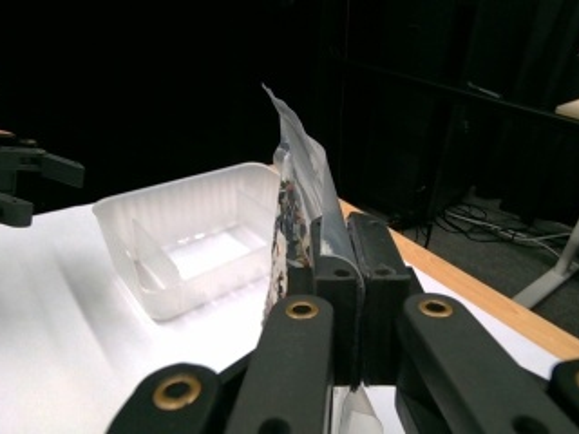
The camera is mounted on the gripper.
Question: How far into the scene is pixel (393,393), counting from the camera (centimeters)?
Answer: About 36.0 cm

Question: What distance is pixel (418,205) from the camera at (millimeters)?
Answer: About 1815 mm

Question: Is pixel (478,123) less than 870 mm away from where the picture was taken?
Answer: No

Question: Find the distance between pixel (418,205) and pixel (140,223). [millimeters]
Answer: About 1541 mm

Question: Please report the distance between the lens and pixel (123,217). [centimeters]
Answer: About 48.0 cm

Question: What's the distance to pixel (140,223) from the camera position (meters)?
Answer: About 0.495 m

